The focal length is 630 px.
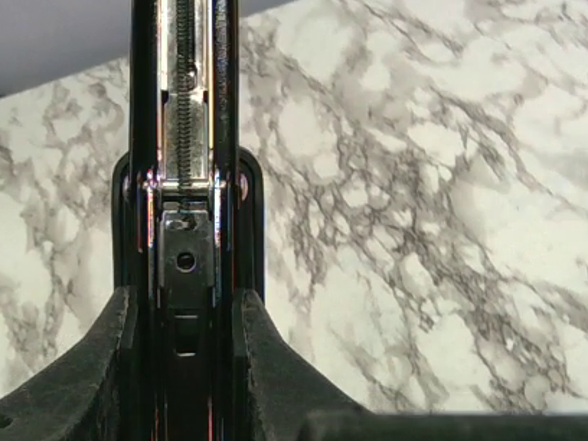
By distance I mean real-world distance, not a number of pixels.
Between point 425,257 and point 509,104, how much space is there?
0.635 feet

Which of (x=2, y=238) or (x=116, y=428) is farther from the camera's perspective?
(x=2, y=238)

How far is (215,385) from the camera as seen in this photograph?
0.281ft

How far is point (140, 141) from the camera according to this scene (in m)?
0.13

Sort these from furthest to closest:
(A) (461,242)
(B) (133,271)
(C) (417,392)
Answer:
(A) (461,242), (C) (417,392), (B) (133,271)

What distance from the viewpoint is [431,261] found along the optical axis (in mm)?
513

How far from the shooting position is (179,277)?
0.12m

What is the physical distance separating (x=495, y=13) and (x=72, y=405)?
705mm

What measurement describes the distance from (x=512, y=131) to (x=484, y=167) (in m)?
0.05

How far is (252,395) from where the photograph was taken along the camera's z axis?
8.3cm

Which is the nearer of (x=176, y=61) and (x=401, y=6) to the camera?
(x=176, y=61)

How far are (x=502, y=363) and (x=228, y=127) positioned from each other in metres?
0.39

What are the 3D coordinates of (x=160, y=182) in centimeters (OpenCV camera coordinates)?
(-2.7, -0.8, 12.4)

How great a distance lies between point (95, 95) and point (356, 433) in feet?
2.21

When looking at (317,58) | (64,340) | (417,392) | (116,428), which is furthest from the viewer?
(317,58)

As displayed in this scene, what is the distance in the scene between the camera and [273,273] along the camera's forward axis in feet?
1.68

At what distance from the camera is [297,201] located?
0.56 metres

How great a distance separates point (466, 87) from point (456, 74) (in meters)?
0.02

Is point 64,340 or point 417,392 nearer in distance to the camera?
point 417,392

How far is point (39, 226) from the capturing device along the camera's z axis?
55.3 cm

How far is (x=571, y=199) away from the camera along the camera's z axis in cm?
54.3

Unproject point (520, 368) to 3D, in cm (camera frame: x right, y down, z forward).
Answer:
(15.6, 10.3, 45.8)

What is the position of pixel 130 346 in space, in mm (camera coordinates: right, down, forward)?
(-29, 22, 106)
